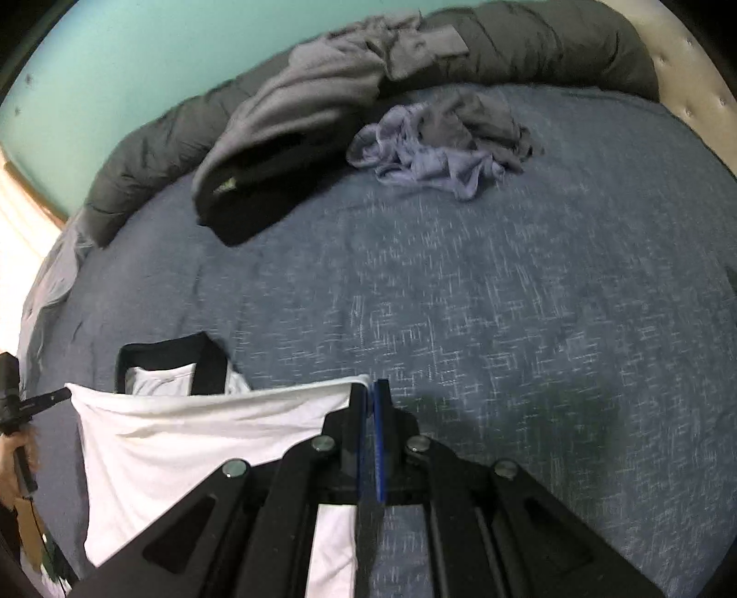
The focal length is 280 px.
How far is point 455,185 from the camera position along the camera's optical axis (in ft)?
0.83

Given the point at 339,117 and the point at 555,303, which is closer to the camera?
the point at 555,303

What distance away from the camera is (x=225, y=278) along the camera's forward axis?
0.985 feet

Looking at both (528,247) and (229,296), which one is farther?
(229,296)

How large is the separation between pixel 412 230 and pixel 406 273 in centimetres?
5.0

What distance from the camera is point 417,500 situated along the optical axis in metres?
0.07

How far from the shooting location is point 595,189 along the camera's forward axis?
214 millimetres

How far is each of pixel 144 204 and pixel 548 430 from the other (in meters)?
1.04

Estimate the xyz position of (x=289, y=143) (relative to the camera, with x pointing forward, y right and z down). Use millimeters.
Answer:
(306, -103, -221)

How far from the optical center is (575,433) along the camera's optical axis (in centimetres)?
13.5

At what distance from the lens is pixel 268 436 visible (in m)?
0.17

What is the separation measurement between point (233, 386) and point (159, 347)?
121mm

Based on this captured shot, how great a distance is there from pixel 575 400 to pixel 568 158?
0.29 meters

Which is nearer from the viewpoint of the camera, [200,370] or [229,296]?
[200,370]

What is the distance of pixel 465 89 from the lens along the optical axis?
0.38m

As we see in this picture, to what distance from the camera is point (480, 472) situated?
71mm

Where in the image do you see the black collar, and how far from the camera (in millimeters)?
(170, 356), 244 millimeters

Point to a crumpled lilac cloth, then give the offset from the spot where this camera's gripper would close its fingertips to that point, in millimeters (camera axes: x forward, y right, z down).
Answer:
[433, 152], offset (126, 65, -206)

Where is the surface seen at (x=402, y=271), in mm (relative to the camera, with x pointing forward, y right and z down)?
(235, 27, -37)

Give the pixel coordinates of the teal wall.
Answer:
[115, 60]
